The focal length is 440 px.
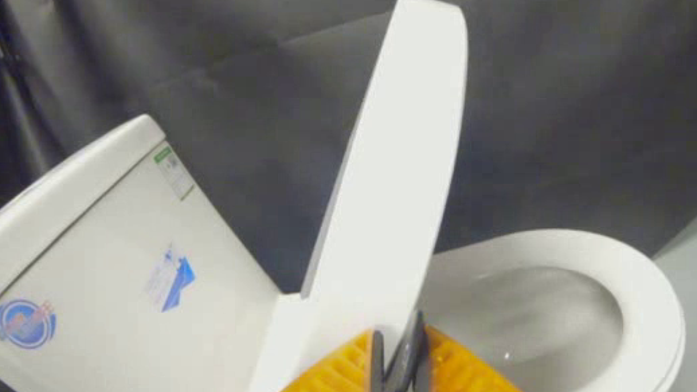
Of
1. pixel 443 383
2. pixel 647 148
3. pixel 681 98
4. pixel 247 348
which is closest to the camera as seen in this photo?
pixel 443 383

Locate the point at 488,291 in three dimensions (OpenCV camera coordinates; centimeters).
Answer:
(14.5, 11.8, 43.9)

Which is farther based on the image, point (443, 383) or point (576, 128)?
point (576, 128)

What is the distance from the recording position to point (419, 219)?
0.133 metres

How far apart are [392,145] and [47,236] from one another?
284mm

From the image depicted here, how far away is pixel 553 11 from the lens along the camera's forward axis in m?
0.542

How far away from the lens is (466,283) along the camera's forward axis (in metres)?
0.450

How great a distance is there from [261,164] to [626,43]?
647mm

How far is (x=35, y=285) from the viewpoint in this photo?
0.250 m

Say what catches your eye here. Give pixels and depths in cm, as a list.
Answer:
- tank (91, 271): 30.6 cm
- open seat (627, 326): 30.6 cm
- lid (391, 167): 13.5 cm

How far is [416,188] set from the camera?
0.436 ft

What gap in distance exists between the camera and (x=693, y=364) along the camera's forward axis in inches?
20.80

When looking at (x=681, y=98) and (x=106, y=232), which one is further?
(x=681, y=98)

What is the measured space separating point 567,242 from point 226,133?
1.871 feet

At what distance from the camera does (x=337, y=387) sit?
108 millimetres

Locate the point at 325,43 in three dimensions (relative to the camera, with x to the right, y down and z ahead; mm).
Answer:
(-39, -262, 627)

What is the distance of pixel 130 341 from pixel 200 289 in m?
0.119

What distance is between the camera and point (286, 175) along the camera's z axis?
0.759 metres
